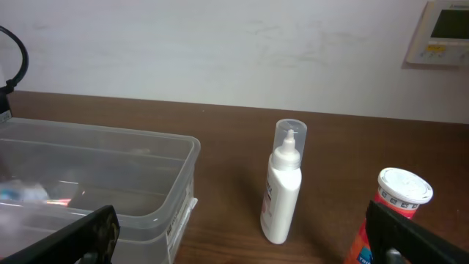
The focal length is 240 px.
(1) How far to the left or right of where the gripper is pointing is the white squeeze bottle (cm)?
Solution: 4.8 centimeters right
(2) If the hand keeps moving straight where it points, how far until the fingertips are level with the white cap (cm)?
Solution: 6.8 centimeters
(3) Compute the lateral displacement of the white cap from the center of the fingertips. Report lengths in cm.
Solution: 12.5 centimeters right
